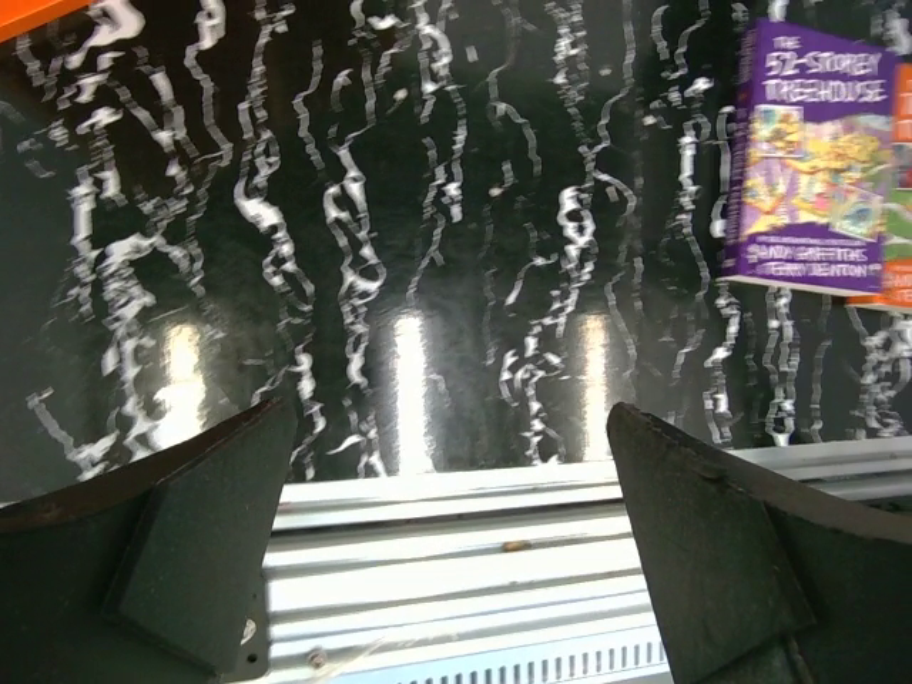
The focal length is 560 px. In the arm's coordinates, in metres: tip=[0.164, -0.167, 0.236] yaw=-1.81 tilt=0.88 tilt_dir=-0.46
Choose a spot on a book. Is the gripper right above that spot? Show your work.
Book: at (812, 157)
Going straight down, the gripper lands at: (363, 370)
Offset right in the picture ~ 0.342 m
Offset up in the picture ~ 0.170 m
Picture right, in the arm's axes = (cos(yaw), sin(yaw)) = (cos(-1.81), sin(-1.81)) = (-0.237, -0.972)
Picture up, in the arm's axes = (-sin(yaw), cos(yaw)) = (0.972, -0.237)
Move = offset right * picture right + offset up * picture up = 0.342 * (-0.237, -0.972) + 0.170 * (0.972, -0.237) = (0.084, -0.373) m
New position = tip + move = (0.164, -0.167) + (0.084, -0.373) = (0.248, -0.540) m
Distance to move = sqrt(0.084**2 + (-0.373)**2) = 0.382 m
Lined up (within 0.02 m)? 0.382 >= 0.02, so no
